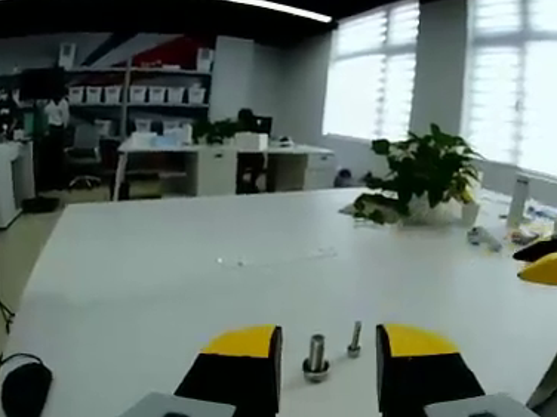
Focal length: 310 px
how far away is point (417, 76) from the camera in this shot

284 cm

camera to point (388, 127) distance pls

352 cm

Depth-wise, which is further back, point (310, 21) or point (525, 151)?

point (310, 21)

